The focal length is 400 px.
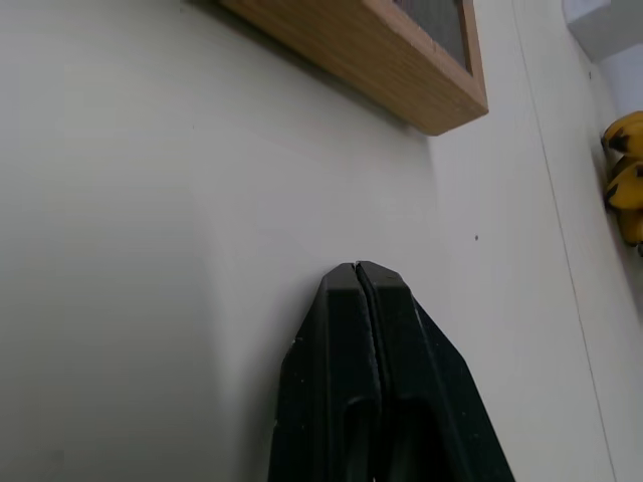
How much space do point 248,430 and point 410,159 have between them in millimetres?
102

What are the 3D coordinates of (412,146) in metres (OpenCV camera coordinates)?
(0.034, -0.034, 0.142)

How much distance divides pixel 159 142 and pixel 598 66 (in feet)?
1.90

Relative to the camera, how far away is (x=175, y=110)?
80 mm

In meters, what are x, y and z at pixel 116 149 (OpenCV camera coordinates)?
(-0.037, -0.017, 0.072)

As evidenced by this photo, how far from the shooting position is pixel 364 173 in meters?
0.12

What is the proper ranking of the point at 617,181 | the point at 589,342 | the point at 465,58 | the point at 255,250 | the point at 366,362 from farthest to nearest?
the point at 617,181 → the point at 589,342 → the point at 465,58 → the point at 255,250 → the point at 366,362

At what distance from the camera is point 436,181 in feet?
0.49

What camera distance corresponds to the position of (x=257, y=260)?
0.09 meters

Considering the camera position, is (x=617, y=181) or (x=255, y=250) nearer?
(x=255, y=250)

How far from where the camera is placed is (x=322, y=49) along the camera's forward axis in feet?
0.32

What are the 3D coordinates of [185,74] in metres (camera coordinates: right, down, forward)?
(-0.028, -0.035, 0.083)

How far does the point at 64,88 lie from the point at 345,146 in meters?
0.07

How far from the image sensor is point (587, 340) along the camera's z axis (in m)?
0.24

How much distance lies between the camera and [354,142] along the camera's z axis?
119 millimetres

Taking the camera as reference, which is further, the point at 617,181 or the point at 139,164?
the point at 617,181

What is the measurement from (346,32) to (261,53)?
21 mm

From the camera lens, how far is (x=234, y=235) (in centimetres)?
8.4

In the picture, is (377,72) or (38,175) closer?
(38,175)

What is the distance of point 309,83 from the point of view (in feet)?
0.36

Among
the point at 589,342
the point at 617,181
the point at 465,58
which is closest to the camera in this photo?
the point at 465,58

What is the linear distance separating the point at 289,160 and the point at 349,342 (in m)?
0.05

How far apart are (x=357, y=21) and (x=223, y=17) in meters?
0.03
